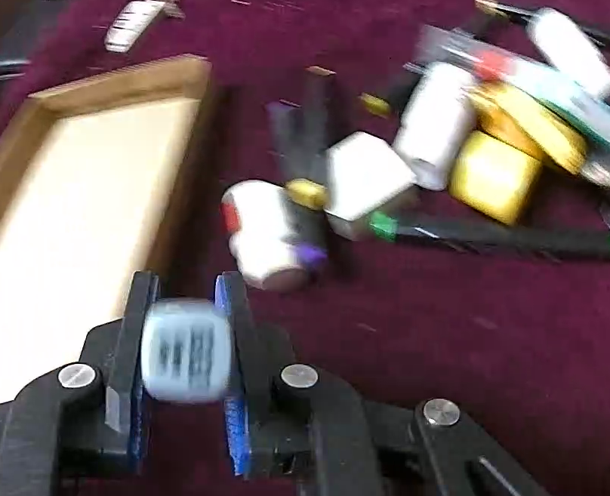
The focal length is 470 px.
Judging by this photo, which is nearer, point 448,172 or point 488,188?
point 488,188

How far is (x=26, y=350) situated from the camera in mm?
283

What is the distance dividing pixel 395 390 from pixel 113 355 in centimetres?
17.4

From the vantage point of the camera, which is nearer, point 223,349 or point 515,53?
point 223,349

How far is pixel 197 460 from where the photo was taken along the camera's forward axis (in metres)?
0.229

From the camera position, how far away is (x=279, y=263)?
25.1 centimetres

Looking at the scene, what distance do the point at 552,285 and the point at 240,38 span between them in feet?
1.152

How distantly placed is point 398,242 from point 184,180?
0.157 metres

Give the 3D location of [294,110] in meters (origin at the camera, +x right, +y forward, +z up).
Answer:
(-0.006, 0.334, 0.100)

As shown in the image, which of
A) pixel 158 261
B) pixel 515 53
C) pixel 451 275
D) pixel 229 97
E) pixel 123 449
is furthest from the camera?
pixel 229 97

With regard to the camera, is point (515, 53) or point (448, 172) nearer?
point (448, 172)

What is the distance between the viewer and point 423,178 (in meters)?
0.274

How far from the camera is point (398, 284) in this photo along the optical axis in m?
0.256

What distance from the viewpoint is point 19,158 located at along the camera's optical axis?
387mm

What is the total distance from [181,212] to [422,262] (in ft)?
0.543

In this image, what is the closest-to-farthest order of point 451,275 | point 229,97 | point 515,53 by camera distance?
point 451,275, point 515,53, point 229,97

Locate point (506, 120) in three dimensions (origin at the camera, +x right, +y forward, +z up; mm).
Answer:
(110, 226, 61)

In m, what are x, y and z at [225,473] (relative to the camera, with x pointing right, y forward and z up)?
(-0.034, 0.223, -0.120)

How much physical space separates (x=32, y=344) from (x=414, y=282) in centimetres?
25.6

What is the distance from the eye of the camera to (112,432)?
69 millimetres

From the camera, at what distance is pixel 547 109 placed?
0.718 ft

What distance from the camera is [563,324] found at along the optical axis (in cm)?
21.8

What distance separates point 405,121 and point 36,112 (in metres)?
0.359
